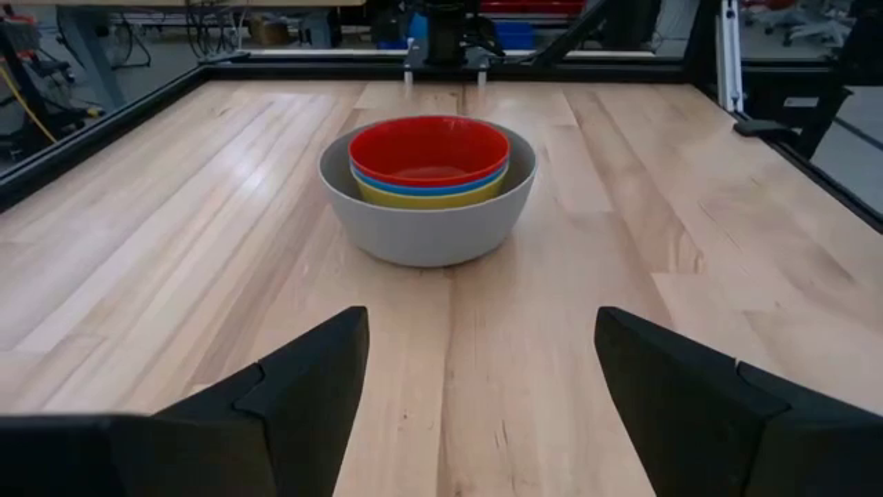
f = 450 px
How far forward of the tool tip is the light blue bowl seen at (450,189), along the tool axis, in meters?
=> 0.178 m
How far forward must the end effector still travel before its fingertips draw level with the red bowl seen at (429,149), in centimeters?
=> 26.4 cm
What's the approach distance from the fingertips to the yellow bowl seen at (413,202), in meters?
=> 0.177 m
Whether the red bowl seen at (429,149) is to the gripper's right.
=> no
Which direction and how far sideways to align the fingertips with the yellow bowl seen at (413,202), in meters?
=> 0.031 m to the left
